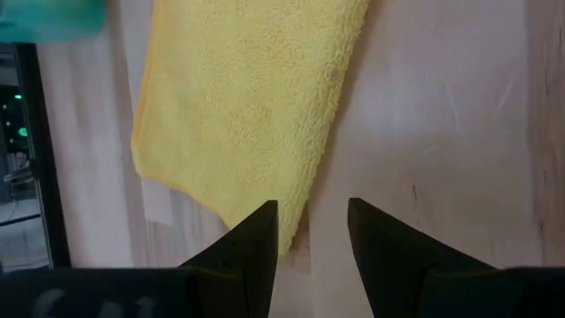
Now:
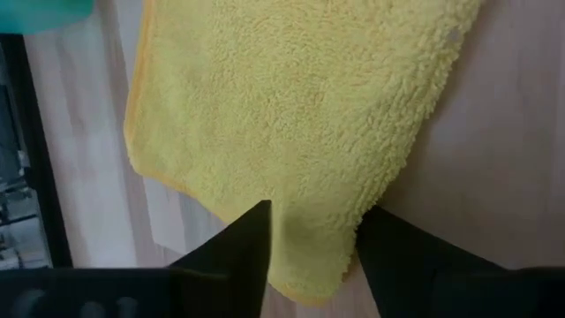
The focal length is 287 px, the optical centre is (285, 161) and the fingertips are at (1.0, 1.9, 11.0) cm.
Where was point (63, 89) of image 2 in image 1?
[71, 95]
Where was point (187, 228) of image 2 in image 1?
[174, 208]
